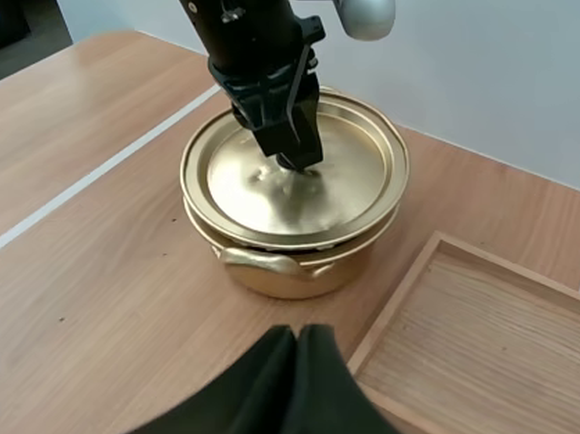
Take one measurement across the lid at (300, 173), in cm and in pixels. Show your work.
Physical size ≈ 17.3 cm
Edges: (185, 199), (406, 151)
Size in pixels = sqrt((406 - 185)^2 + (199 - 151)^2) = 226 px
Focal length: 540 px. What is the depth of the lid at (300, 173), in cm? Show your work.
Distance from the camera = focal length * physical size / size in pixels = 540 * 17.3 / 226 = 41.3 cm
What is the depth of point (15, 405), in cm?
35.1
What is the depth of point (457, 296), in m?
0.422
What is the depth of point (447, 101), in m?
0.547
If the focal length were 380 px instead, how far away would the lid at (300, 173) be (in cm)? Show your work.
Distance from the camera = focal length * physical size / size in pixels = 380 * 17.3 / 226 = 29.1 cm
